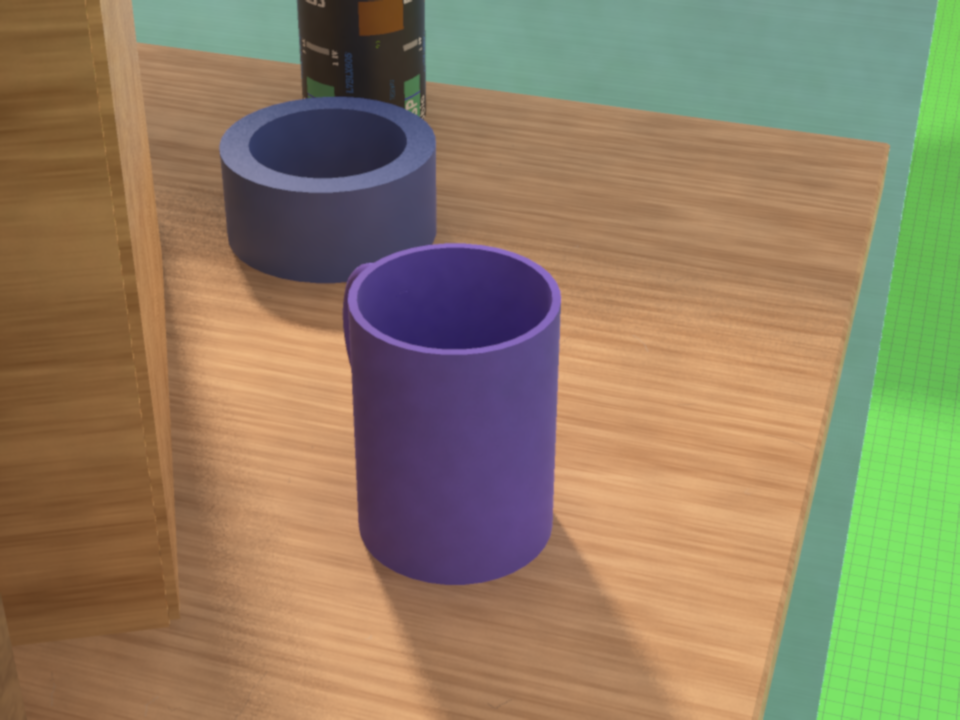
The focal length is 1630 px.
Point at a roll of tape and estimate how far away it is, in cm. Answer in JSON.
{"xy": [327, 210], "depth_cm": 74.3}
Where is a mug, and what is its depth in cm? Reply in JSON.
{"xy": [454, 410], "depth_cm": 54.5}
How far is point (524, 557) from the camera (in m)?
0.594
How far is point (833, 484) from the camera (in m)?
1.228
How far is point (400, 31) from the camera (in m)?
0.853
